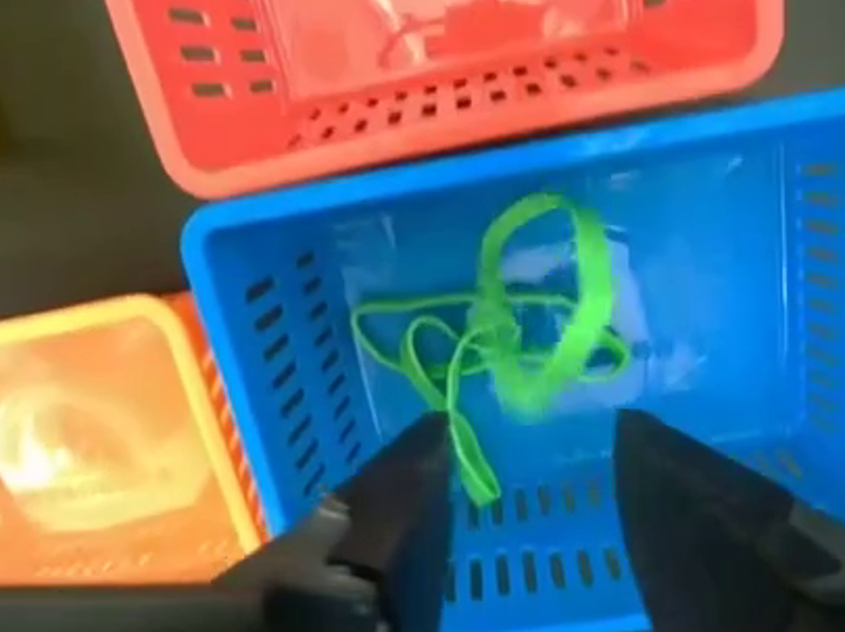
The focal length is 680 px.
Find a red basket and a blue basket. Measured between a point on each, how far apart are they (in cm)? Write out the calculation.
Red basket: at (320, 65), depth ≈ 17.1 cm
Blue basket: at (798, 209), depth ≈ 17.8 cm
Gap across the image ≈ 12.9 cm
Depth gap = 17.8 - 17.1 = 0.7 cm
Straight-line distance = √(gap across the image² + depth gap²) = √(12.9² + 0.7²) = 12.9 cm
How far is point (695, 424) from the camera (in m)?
0.20
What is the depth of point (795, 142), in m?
0.17
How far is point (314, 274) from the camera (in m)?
0.18
